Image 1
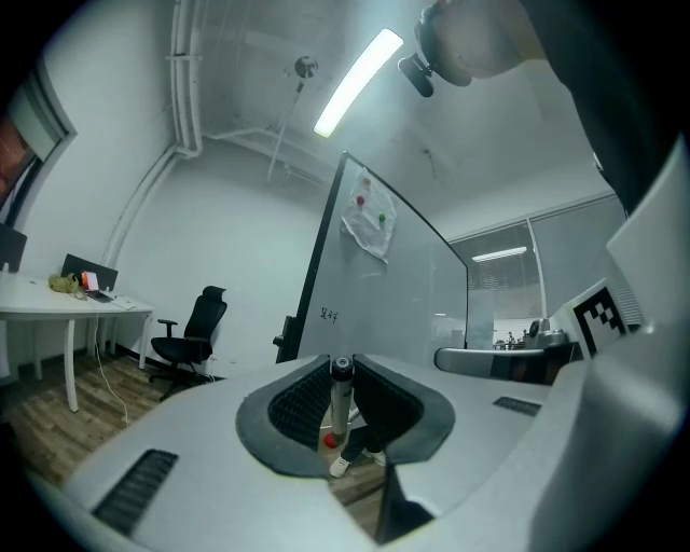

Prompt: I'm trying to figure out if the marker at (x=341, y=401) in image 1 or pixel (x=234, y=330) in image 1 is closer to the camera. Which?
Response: The marker at (x=341, y=401) in image 1.

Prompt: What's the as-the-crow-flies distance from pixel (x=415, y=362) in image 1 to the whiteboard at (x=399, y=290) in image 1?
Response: About 30.5 cm.

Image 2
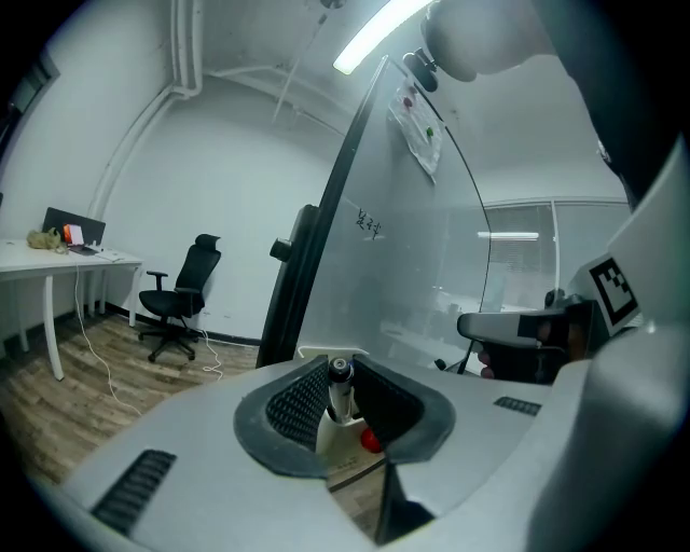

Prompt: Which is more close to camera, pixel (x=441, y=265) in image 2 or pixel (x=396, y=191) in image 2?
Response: Pixel (x=396, y=191) in image 2.

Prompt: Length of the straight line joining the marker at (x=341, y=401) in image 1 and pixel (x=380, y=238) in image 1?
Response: About 48.6 cm.

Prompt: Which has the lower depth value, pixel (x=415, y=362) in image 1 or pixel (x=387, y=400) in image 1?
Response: Pixel (x=387, y=400) in image 1.

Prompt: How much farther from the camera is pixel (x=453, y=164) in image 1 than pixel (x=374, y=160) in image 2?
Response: 169.7 cm.

